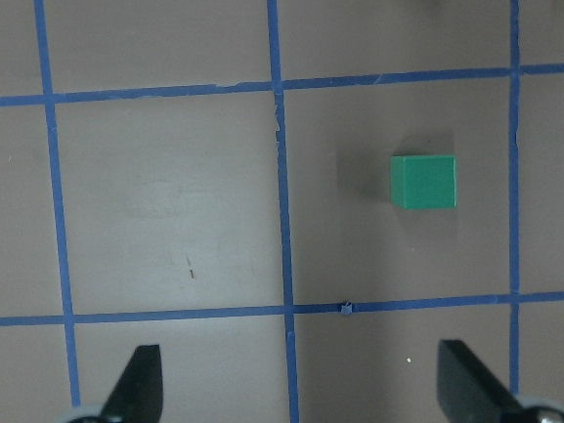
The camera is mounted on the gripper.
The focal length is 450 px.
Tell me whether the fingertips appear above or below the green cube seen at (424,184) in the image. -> The fingertips appear below the green cube seen at (424,184) in the image.
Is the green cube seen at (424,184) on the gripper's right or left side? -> I'd say right.
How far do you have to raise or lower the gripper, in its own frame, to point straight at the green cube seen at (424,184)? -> Approximately 3.3 cm up.
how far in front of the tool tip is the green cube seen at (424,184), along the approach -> 26.9 cm or so.
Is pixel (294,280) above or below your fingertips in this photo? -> In the photo, pixel (294,280) is above the fingertips.
